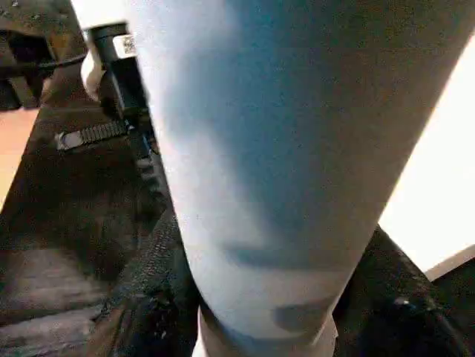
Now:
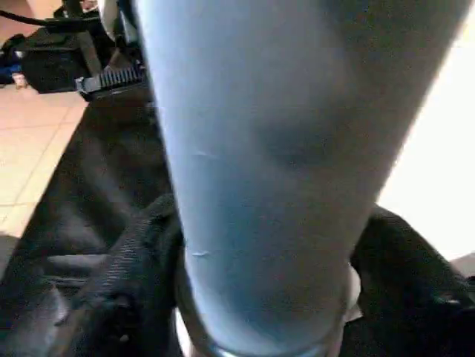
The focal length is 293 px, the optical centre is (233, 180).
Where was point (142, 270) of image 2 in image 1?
on the gripper
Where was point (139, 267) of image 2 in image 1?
on the gripper
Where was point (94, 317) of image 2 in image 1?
on the gripper
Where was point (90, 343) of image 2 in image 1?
on the gripper
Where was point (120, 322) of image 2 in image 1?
on the gripper
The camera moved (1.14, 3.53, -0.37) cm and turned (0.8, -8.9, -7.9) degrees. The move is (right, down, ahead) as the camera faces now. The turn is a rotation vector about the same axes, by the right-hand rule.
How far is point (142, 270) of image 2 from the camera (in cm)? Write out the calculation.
Match in image 1: it moves with the camera, so can't triangulate
Depth by eye ≈ 6.6 cm
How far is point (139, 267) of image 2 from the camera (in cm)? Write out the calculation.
Match in image 1: it moves with the camera, so can't triangulate
Depth by eye ≈ 6.6 cm
